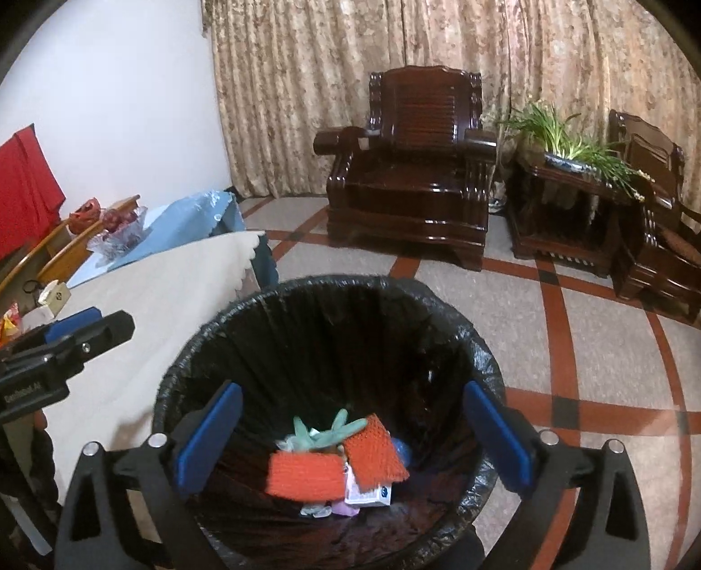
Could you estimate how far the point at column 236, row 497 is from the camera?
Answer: 20.4 cm
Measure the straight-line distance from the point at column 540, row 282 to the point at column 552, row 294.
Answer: 9.6 cm
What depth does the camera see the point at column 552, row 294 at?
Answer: 100.0 cm
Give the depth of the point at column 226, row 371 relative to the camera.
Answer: 30.9 cm
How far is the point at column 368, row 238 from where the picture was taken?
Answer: 152.7 cm
